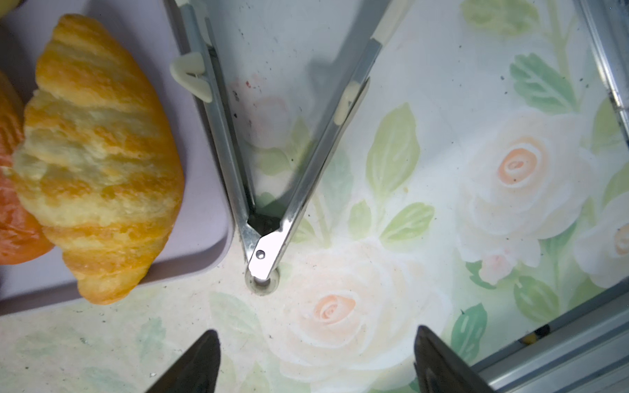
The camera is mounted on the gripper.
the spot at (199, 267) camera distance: 155 mm
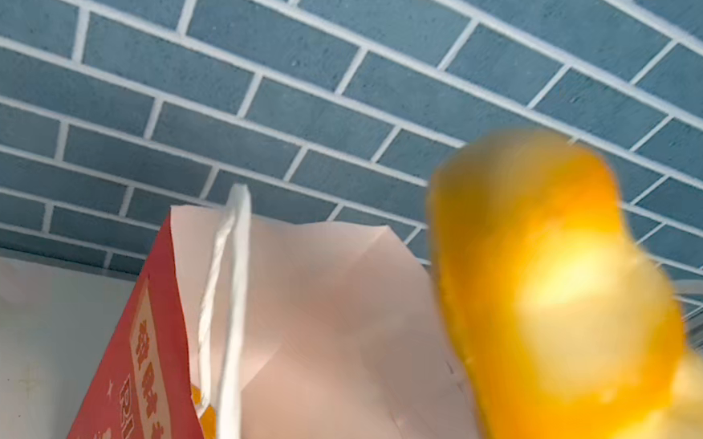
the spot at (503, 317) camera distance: 93 mm
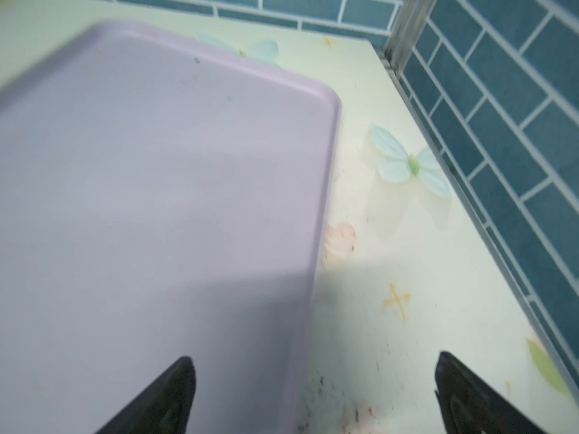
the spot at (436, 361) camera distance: 167 mm
